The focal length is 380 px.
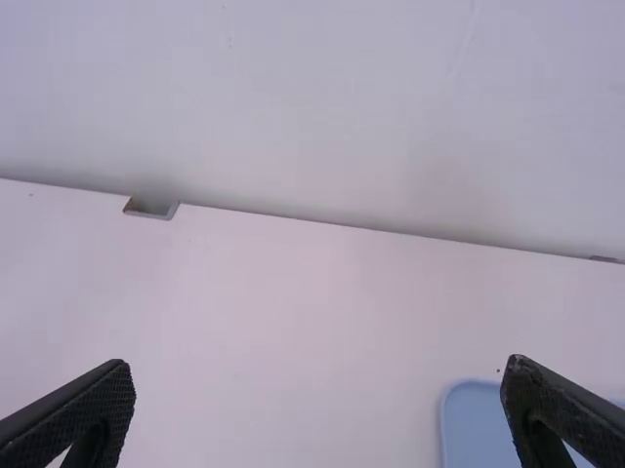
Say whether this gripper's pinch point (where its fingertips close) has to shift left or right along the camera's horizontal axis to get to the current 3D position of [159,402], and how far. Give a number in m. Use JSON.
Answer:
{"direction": "left", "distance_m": 0.135}

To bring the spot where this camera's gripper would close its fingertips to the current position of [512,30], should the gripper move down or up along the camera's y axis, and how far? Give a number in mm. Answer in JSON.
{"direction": "up", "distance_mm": 205}

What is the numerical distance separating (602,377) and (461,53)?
336 millimetres

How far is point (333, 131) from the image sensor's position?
0.405 metres

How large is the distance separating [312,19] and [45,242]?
0.380m

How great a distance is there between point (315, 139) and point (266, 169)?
76mm

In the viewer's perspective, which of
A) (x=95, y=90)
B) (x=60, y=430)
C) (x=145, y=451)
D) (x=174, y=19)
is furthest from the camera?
(x=95, y=90)

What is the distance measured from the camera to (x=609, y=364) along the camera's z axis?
14.89 inches

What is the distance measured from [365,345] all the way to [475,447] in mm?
125

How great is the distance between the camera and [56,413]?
0.068 meters

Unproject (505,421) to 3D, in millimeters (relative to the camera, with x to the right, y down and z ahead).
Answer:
(169, 162, 335)

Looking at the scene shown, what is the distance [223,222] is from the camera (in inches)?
18.65

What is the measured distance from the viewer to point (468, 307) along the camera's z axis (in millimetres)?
413

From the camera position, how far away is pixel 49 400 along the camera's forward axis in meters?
0.071

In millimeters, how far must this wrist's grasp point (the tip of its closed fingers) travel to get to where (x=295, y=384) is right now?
273

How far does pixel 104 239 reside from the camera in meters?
0.446

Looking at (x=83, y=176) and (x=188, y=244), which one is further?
(x=83, y=176)

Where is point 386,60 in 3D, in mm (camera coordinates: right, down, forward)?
(65, -160, 342)

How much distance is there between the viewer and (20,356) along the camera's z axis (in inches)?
13.83

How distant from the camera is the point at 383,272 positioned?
1.436ft

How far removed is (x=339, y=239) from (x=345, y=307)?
0.314 ft

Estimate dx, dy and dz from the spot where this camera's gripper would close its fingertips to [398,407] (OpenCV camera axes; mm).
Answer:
(75, 116, 246)

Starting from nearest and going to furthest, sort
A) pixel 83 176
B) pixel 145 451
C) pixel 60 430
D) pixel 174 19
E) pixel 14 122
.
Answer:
pixel 60 430 < pixel 145 451 < pixel 174 19 < pixel 14 122 < pixel 83 176

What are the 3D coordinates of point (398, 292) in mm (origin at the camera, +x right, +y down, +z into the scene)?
(94, 59, 422)

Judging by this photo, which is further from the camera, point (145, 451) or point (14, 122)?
point (14, 122)

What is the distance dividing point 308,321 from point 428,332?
0.123 m
